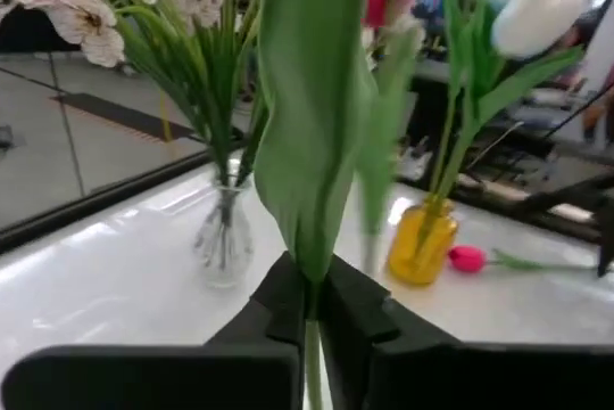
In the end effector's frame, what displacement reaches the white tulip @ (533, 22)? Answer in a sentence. Measured from the fingertips in the gripper frame, the white tulip @ (533, 22) lies 14.0 cm to the right, 8.4 cm up and 13.7 cm forward.
